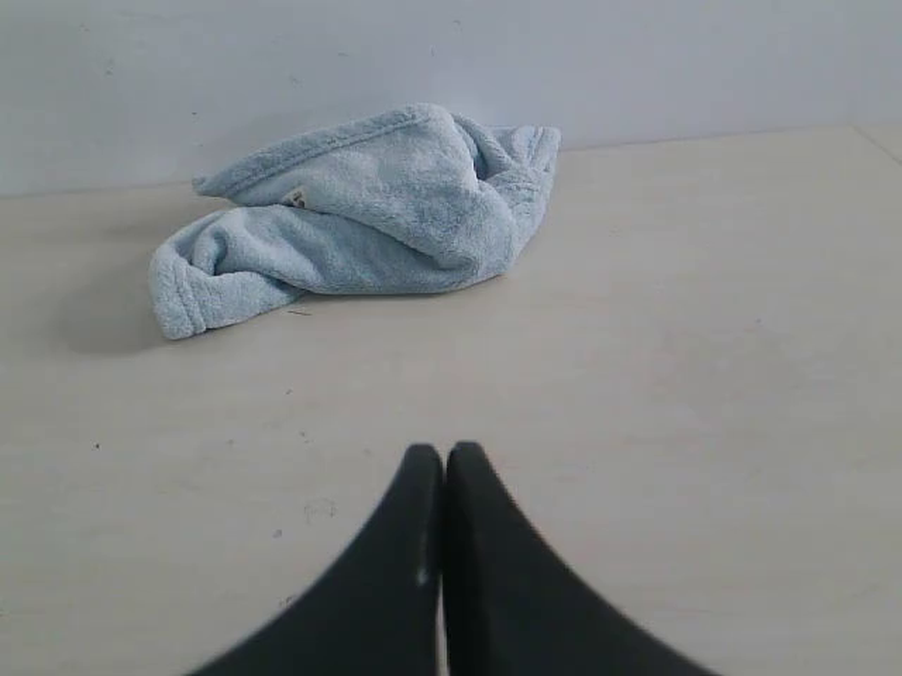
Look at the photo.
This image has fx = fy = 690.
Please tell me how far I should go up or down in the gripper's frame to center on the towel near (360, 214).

In the gripper's frame, the vertical correction needed to align with the towel near (360, 214) is 3.3 cm down.

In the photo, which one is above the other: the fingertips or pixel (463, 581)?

The fingertips appear above pixel (463, 581) in the photo.

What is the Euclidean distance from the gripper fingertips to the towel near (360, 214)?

The towel near (360, 214) is located 37.4 cm from the end effector's fingertips.

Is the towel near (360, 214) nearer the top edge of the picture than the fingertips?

Yes.

